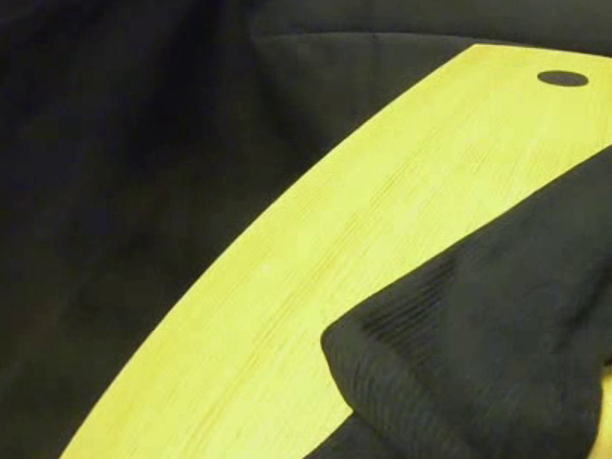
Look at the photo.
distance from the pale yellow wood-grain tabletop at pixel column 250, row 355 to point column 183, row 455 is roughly 2.3 inches
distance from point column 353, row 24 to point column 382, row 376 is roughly 28.6 inches
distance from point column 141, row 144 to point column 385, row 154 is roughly 16.8 inches
